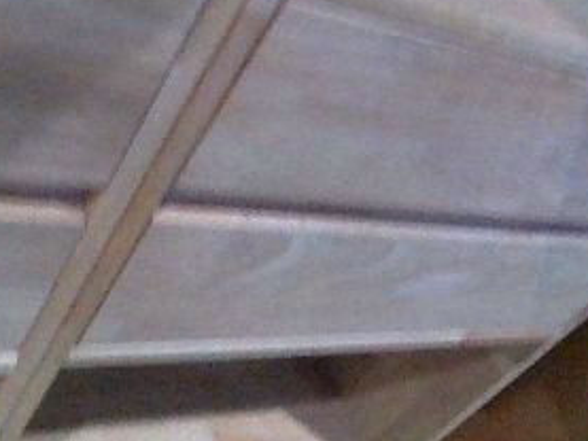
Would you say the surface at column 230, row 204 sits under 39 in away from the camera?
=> Yes.
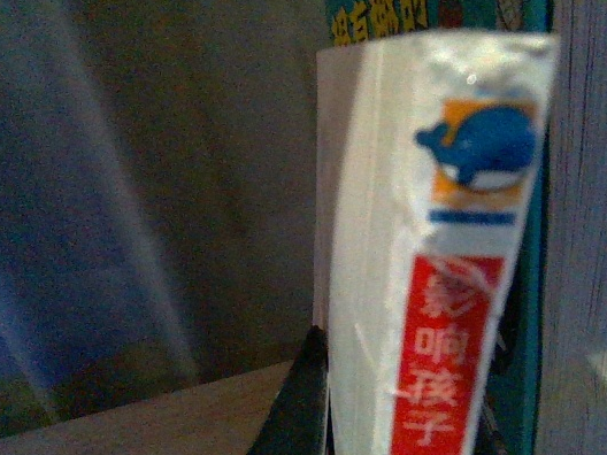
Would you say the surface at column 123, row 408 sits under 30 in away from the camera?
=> Yes.
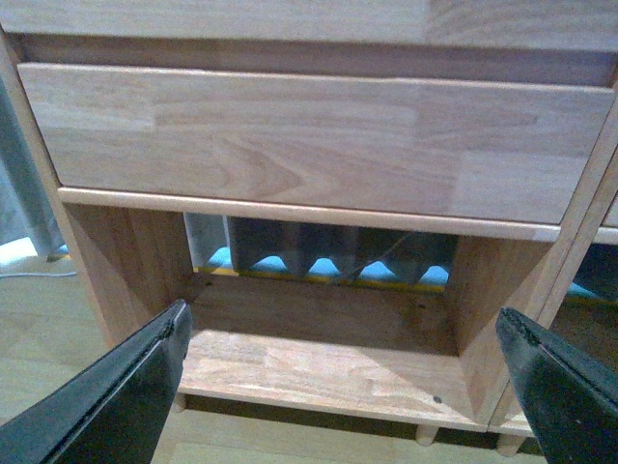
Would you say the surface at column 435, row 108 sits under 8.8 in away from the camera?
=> No.
